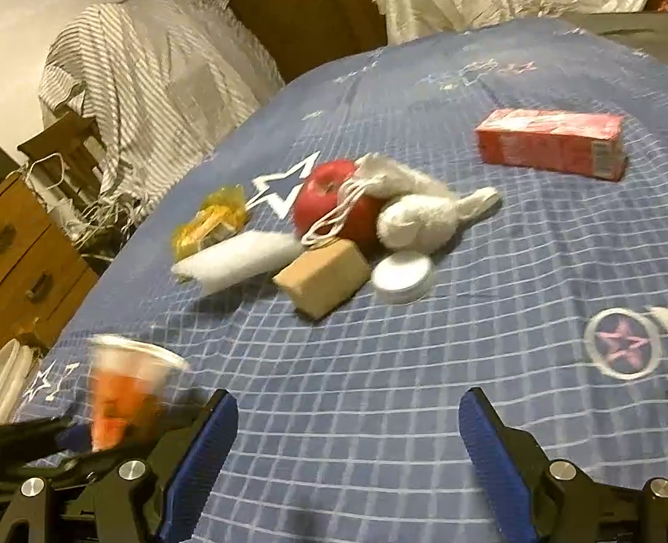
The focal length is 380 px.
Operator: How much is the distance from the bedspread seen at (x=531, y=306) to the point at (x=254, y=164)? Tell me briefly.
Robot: Straight-line distance, the bedspread seen at (x=531, y=306) to the point at (x=254, y=164): 45.9 cm.
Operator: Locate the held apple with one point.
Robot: This photo doesn't show any held apple.
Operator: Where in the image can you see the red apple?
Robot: (x=330, y=192)
